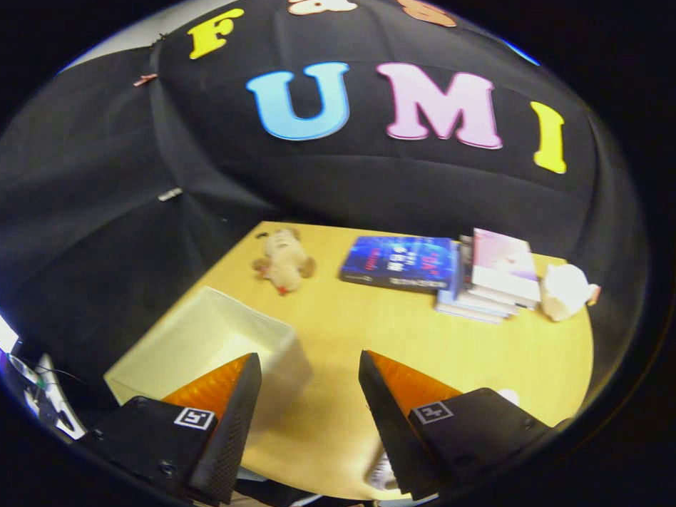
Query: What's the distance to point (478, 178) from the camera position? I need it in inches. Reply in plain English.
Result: Looking through the camera, point (478, 178) is about 23.4 inches away.
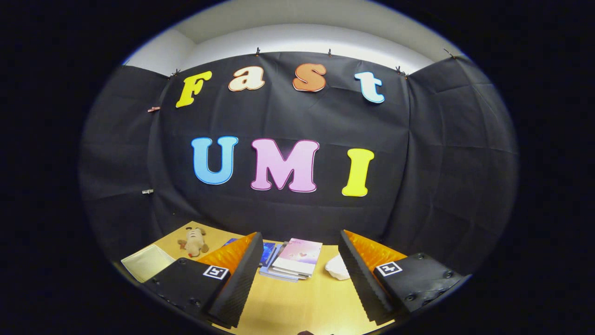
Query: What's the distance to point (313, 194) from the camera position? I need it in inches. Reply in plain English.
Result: Looking through the camera, point (313, 194) is about 32.6 inches away.
